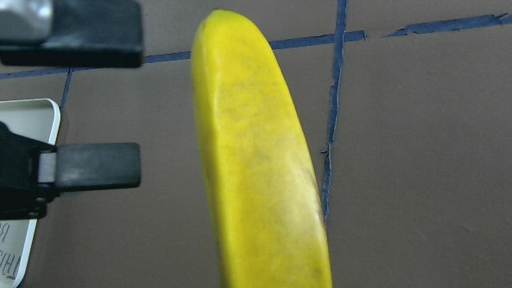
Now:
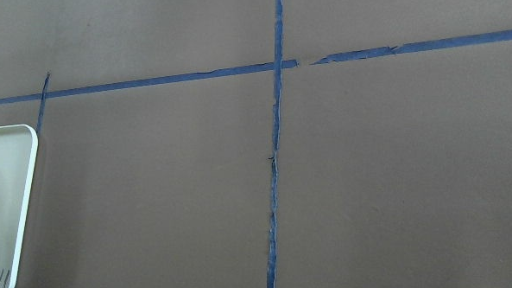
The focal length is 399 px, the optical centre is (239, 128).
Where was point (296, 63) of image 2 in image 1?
[364, 35]
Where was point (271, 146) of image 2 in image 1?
[325, 137]
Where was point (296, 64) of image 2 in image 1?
[364, 36]
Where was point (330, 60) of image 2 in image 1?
[409, 31]
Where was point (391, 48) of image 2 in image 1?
[497, 16]
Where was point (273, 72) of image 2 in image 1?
[333, 46]
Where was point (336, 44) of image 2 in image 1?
[418, 12]
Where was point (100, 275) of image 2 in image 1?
[113, 274]
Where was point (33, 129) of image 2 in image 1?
[56, 104]
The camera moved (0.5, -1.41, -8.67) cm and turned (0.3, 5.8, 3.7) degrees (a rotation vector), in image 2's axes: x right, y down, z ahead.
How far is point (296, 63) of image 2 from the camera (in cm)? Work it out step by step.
Match in image 1: (364, 35)
Lens distortion: small
With the camera's turn undone = (364, 35) rotated by (-0.3, -5.8, -3.7) degrees = (315, 33)
Parallax in y = 33 - 63 = -30 px
Pixels from centre = 33 - 128 = -95 px
Depth = (focal length * move down - pixels from centre * move ahead) / parallax = (399 * (-1.41) - (-95) * (-8.67)) / (-30) = (-562.59 - 823.65) / (-30) = -1386.24 / (-30) = 46.2 cm
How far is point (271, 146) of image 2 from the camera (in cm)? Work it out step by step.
Match in image 1: (325, 137)
Lens distortion: small
With the camera's turn undone = (325, 137) rotated by (-0.3, -5.8, -3.7) degrees = (284, 135)
Parallax in x = 284 - 271 = 13 px
Pixels from centre = 284 - 239 = 45 px
Depth = (focal length * move right - pixels from centre * move ahead) / parallax = (399 * 0.5 - 45 * (-8.67)) / 13 = (199.5 - (-390.15)) / 13 = 589.65 / 13 = 45.4 cm
